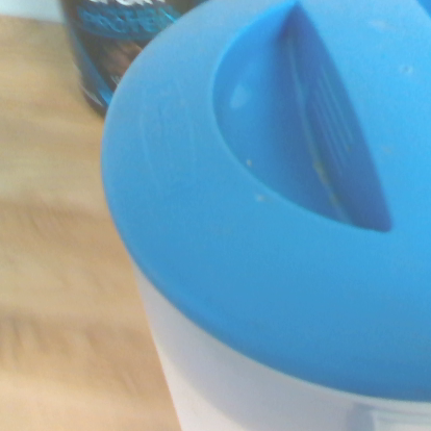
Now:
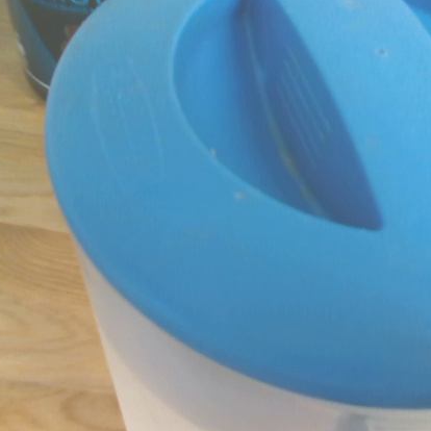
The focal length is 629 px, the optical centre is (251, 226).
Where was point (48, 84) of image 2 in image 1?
[99, 100]
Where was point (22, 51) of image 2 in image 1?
[78, 73]
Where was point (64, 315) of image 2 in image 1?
[99, 281]
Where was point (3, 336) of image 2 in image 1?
[51, 295]
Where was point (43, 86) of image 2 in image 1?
[95, 102]
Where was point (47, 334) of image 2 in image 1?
[85, 295]
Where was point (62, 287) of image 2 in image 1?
[100, 259]
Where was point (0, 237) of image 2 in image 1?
[54, 220]
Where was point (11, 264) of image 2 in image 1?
[61, 241]
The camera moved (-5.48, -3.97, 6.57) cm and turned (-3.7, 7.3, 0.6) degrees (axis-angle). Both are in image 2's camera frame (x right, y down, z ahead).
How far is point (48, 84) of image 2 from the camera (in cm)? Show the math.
In image 1: (99, 100)
Lens distortion: small
Corrected for the turn = (99, 100) rotated by (3.7, -7.3, -0.6) degrees = (6, 53)
Disparity in x = 6 − 48 = -42 px
Pixels from centre = 6 − 251 = -245 px
Depth = (focal length × move right − pixels from centre × move ahead) ÷ disparity = (629 × (-5.48) − (-245) × 6.57) ÷ (-42) = (-3446.92 − (-1609.65)) ÷ (-42) = -1837.27 ÷ (-42) = 43.7 cm
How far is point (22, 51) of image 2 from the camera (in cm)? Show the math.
In image 1: (78, 73)
Lens distortion: small
Corrected for the turn = (78, 73) rotated by (3.7, -7.3, -0.6) degrees = (-18, 23)
Disparity in x = -18 − 22 = -40 px
Pixels from centre = -18 − 251 = -269 px
Depth = (focal length × move right − pixels from centre × move ahead) ÷ disparity = (629 × (-5.48) − (-269) × 6.57) ÷ (-40) = (-3446.92 − (-1767.33)) ÷ (-40) = -1679.59 ÷ (-40) = 42.0 cm
